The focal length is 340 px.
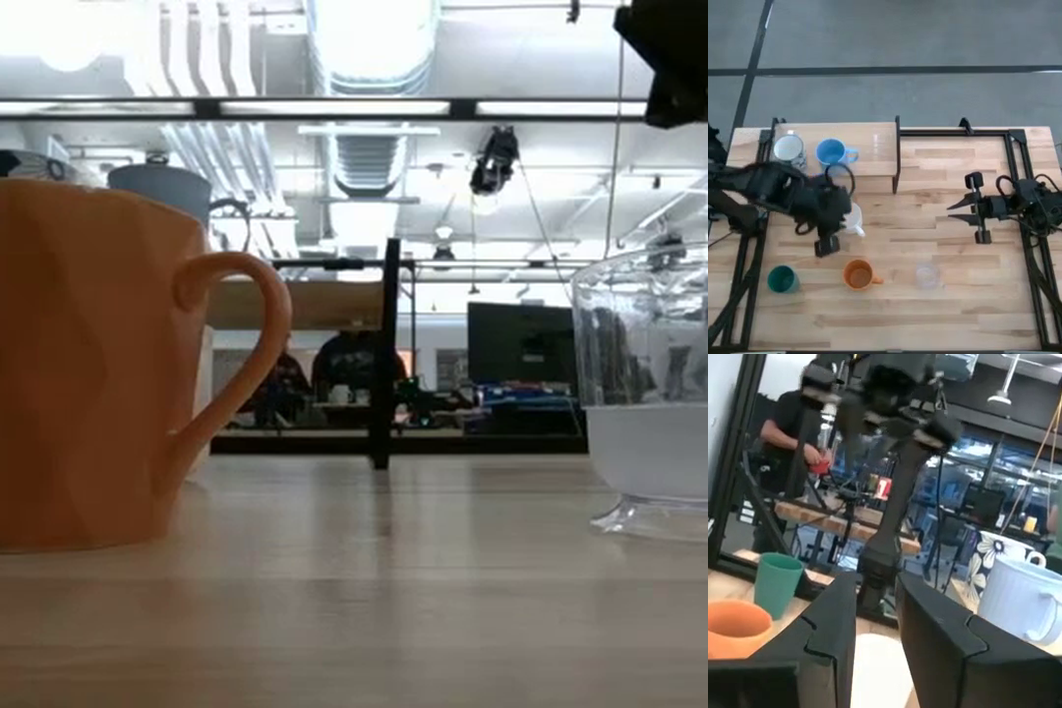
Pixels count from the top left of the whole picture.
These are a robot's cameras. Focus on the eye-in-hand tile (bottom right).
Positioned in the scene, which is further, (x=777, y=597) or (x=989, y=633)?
(x=777, y=597)

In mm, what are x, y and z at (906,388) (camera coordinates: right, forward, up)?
(23, 364, 154)

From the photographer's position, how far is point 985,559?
521mm

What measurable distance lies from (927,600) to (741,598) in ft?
1.988

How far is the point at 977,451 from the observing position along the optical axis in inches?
176.83

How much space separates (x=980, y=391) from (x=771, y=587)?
176.00 inches

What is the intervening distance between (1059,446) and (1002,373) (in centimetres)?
121.2

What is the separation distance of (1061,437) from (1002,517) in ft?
4.718

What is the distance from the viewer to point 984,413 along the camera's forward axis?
173.69 inches

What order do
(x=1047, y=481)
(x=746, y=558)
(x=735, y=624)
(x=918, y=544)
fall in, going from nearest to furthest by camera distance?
(x=735, y=624), (x=746, y=558), (x=918, y=544), (x=1047, y=481)

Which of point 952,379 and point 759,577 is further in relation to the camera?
point 952,379

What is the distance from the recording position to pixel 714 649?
323mm

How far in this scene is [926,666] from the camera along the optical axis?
0.273 ft

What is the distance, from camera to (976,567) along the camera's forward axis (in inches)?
21.00

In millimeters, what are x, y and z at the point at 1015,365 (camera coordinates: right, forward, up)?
(1575, 4205, 2017)

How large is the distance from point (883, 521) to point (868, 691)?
0.368 m

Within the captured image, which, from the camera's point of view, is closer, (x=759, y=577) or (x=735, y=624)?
(x=735, y=624)

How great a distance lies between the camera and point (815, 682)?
1.45 inches

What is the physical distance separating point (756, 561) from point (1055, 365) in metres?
4.481

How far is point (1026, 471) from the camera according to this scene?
4590 mm

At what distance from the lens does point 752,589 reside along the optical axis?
2.183 feet

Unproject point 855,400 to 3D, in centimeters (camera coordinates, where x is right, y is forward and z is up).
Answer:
(-3.2, 35.5, 14.0)

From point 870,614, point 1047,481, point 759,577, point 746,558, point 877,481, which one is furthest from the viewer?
point 1047,481
